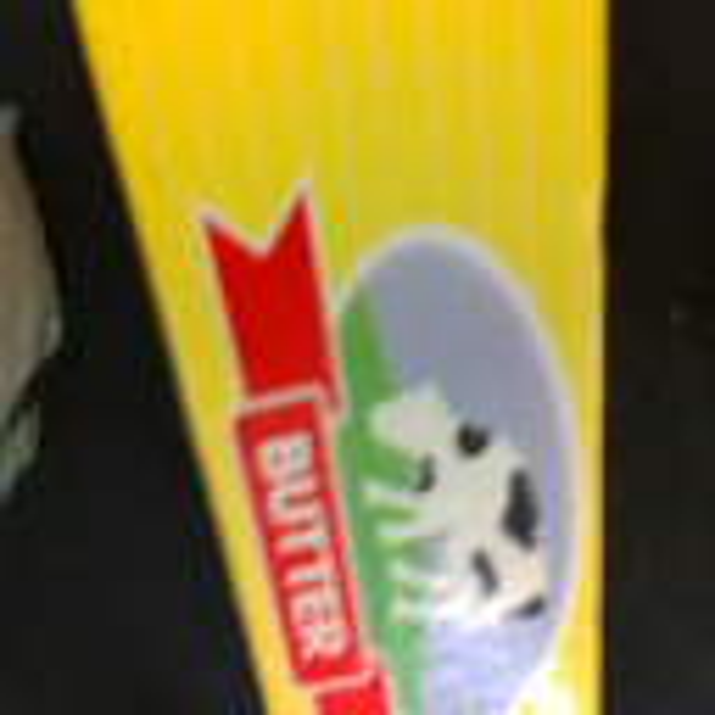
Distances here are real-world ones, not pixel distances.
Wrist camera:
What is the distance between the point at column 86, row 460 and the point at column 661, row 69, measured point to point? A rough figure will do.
0.07 metres
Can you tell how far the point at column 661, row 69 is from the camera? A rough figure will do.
0.07 metres
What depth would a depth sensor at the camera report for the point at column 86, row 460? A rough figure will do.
0.09 metres
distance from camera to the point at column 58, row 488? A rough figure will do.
0.09 metres
